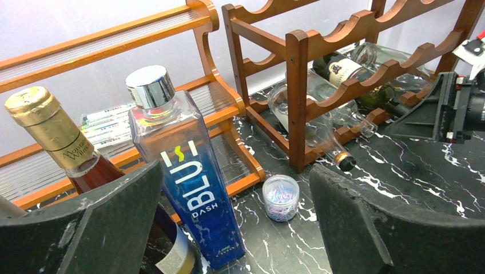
Vector, fingertips to the bottle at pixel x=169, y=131, camera axes x right, y down, z forward, cm.
Answer: (-5.4, -2.5, 5.2)
